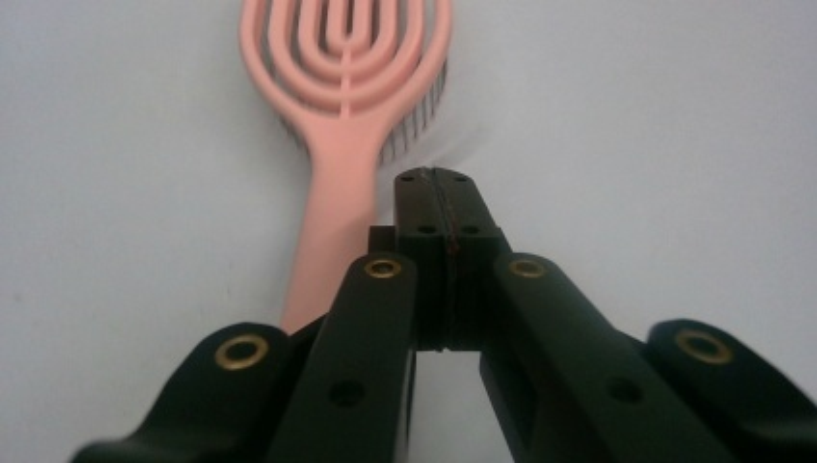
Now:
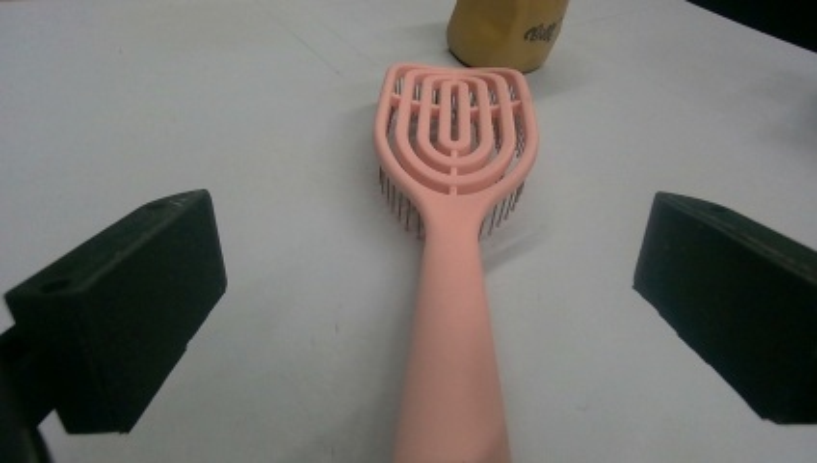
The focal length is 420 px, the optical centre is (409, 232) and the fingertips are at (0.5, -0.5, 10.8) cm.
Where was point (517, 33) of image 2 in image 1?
out of view
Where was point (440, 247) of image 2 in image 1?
[325, 191]
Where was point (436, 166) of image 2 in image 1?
[323, 78]
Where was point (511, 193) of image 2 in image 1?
[422, 99]
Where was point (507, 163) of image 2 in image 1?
[412, 61]
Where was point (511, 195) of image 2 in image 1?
[423, 101]
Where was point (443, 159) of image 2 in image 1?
[330, 68]
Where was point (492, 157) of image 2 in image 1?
[394, 53]
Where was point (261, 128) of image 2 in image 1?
[131, 44]
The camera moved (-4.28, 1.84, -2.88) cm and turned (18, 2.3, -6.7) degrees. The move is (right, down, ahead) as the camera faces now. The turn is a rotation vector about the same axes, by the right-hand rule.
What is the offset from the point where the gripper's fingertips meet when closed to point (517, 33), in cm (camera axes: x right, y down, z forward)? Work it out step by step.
In image 1: out of view, so can't triangulate
Depth by eye ≈ 28.3 cm
Right of the camera = (x - centre x) × depth / focal length = (517 - 409) × 28.3 / 420 = 7.3 cm
Down from the camera = (y - centre y) × depth / focal length = (33 - 232) × 28.3 / 420 = -13.4 cm
Offset = (right, down, depth) - fingertips = (7.3, -13.4, 28.3) - (0.5, -0.5, 10.8) = (6.8, -12.9, 17.5) cm
Would the fingertips close on that exact spot? no
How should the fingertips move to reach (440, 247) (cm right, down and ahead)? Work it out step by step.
In image 1: (325, 191)
Lens distortion: small
Corrected for the turn = (325, 191) rotated by (-18, -2.3, 6.7) degrees = (303, 314)
Parallax in x = 303 - 440 = -137 px
Pixels from centre = 303 - 409 = -106 px
Depth = (focal length × move right - pixels from centre × move ahead) / parallax = (420 × (-4.28) - (-106) × (-2.88)) / (-137) = (-1797.6 - 305.28) / (-137) = -2102.88 / (-137) = 15.3 cm
Right of the camera = (x - centre x) × depth / focal length = (440 - 409) × 15.3 / 420 = 1.1 cm
Down from the camera = (y - centre y) × depth / focal length = (247 - 232) × 15.3 / 420 = 0.5 cm
Offset = (right, down, depth) - fingertips = (1.1, 0.5, 15.3) - (0.5, -0.5, 10.8) = (0.6, 1.0, 4.5) cm
Would the fingertips close on that exact spot? no
